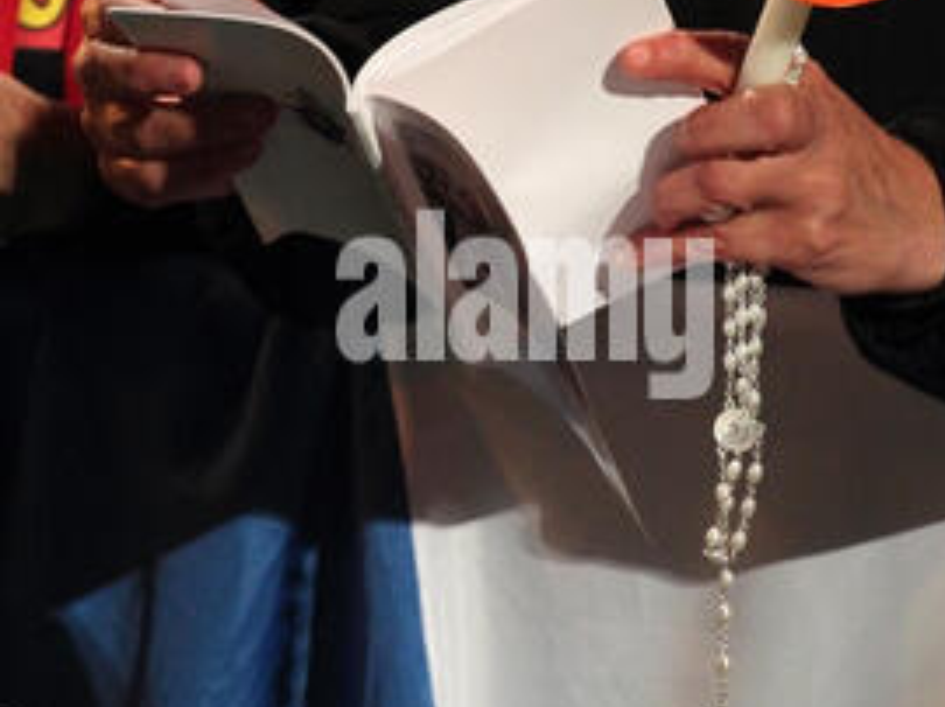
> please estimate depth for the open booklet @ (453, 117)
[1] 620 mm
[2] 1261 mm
2
